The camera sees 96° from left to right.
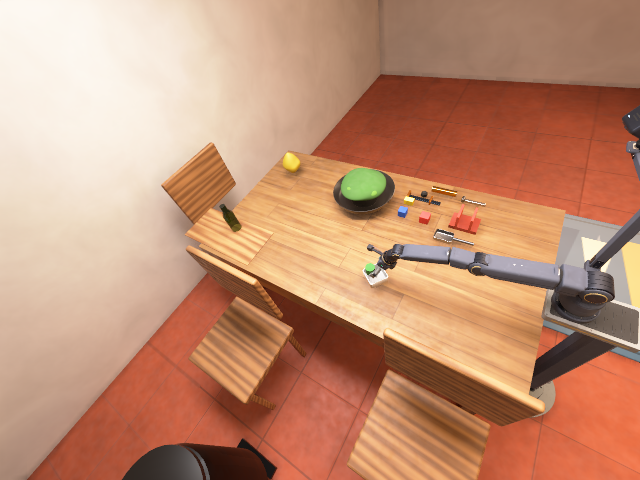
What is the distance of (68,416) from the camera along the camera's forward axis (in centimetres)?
204.8

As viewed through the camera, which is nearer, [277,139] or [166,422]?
[166,422]

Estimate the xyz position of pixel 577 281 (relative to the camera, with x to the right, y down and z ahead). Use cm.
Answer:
(80.1, 12.9, 89.4)

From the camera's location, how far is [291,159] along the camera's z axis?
2037mm

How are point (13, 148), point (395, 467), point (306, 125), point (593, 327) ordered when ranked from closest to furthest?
point (593, 327)
point (395, 467)
point (13, 148)
point (306, 125)

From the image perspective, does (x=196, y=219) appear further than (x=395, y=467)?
Yes

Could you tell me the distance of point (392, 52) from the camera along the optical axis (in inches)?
161.83

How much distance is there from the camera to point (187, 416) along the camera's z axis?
198.5cm

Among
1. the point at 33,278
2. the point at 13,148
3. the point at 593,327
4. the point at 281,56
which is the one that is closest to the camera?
the point at 593,327

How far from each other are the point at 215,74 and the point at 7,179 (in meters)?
1.426

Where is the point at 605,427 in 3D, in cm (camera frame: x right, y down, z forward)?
(152.3, 100.0, 153.3)

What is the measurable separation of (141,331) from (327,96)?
311.7 centimetres

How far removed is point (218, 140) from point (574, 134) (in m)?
3.415

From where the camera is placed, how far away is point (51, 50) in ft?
4.634

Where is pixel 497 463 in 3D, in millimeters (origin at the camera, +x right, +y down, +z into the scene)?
(946, 1191, 1532)

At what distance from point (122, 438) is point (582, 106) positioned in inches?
202.85

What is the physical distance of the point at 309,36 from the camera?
9.453 ft

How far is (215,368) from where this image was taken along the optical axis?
1.646 m

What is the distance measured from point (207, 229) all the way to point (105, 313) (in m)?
0.965

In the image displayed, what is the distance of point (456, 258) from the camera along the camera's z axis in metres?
1.047

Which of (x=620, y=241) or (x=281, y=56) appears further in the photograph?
(x=281, y=56)

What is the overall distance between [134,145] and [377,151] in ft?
7.877

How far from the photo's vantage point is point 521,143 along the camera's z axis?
2934 mm
